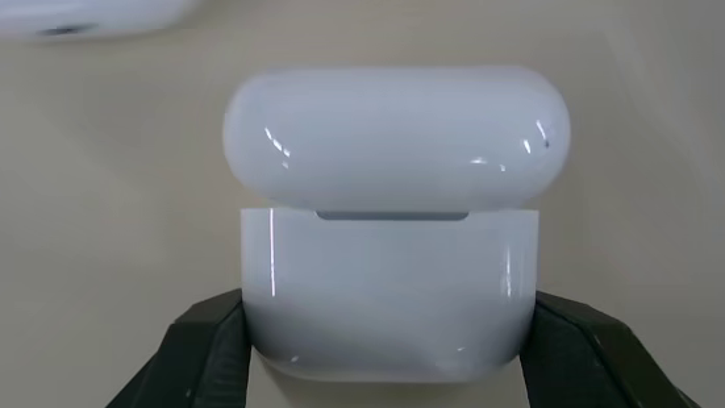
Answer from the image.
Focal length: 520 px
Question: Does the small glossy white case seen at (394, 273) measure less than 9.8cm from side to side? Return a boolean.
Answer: True

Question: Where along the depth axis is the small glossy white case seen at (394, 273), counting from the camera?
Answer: Approx. 8.3cm.

